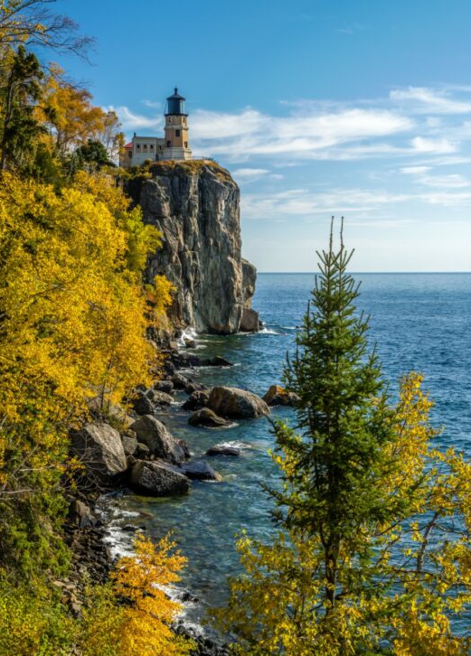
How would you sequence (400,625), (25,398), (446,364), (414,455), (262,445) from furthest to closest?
(446,364) > (262,445) > (25,398) > (414,455) > (400,625)

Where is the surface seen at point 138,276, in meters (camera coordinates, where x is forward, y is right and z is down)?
(57.41, -10.15, -5.45)

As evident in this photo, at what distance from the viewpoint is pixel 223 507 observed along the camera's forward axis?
1271 inches

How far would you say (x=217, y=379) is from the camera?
64946 mm

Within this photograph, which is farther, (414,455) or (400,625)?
(414,455)

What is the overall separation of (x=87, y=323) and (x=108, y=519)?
1070cm

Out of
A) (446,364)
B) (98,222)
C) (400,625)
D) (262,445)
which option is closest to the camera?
(400,625)

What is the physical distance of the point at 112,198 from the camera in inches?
2217

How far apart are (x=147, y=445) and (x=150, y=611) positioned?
2192 cm

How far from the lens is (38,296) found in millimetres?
18079

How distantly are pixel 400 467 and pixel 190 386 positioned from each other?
1867 inches

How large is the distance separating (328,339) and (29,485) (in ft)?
46.7

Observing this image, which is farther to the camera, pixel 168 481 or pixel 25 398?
pixel 168 481

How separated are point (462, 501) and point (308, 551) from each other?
12.3 ft

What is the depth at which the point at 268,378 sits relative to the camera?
218 ft

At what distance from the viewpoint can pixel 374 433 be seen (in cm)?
1312

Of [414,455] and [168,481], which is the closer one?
[414,455]

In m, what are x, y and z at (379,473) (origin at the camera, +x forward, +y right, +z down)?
(12.95, 3.35, 3.41)

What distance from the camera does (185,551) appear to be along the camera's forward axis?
27096mm

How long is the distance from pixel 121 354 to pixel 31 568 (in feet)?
55.7

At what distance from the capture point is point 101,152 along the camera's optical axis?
6273 centimetres

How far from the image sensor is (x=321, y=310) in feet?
44.7

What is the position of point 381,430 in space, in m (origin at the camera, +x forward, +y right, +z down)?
(13.04, 3.44, 2.41)
